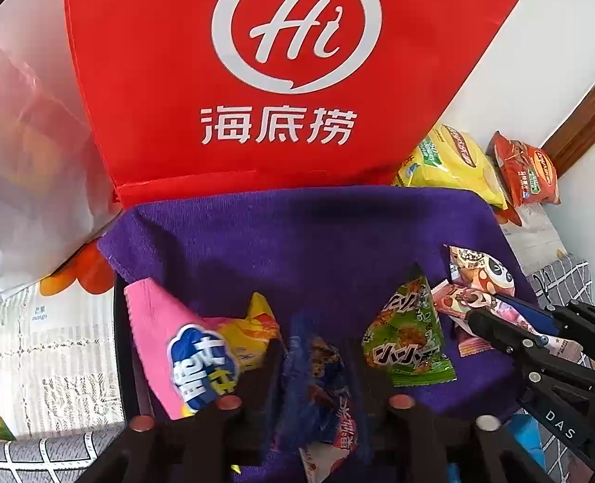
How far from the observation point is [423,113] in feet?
0.559

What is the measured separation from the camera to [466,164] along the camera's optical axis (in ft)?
0.925

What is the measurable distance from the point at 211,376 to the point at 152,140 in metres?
0.133

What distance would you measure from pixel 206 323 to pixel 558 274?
1.405 ft

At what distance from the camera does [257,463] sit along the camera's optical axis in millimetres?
56

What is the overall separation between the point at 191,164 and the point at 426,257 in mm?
201

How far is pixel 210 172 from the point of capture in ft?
0.604

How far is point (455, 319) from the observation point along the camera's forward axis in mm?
177

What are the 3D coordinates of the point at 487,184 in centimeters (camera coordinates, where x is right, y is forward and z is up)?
(22.5, 28.9, 7.5)

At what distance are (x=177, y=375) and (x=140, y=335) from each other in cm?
2.8

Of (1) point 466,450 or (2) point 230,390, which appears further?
(2) point 230,390

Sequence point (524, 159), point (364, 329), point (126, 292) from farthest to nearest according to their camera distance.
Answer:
point (524, 159), point (364, 329), point (126, 292)

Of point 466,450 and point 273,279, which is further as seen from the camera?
point 273,279

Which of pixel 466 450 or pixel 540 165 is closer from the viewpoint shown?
pixel 466 450

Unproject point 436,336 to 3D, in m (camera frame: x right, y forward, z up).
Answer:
(0.081, 0.147, -0.054)

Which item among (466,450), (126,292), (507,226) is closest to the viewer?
(466,450)

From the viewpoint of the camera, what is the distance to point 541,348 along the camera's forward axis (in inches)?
4.27

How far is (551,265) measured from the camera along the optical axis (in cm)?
27.8

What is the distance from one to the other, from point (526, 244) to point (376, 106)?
30.1cm

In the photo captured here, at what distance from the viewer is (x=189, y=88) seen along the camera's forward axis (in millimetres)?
128

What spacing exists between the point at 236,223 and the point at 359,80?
0.126 metres

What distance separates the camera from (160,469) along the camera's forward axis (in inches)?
1.87

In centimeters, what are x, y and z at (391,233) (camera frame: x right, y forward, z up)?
(8.1, 24.0, 0.8)
